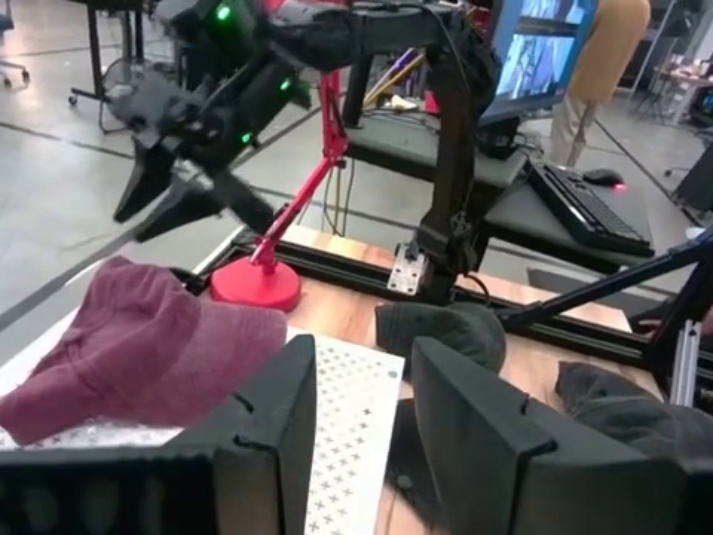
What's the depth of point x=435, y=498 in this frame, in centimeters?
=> About 50.8 cm.
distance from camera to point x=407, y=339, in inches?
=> About 26.8 in.
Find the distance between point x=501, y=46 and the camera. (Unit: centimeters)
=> About 93.9 cm.
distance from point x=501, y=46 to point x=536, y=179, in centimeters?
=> About 40.3 cm.
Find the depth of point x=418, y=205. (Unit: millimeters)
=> About 3332 mm.
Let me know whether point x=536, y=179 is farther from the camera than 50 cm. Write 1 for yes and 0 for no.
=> 1
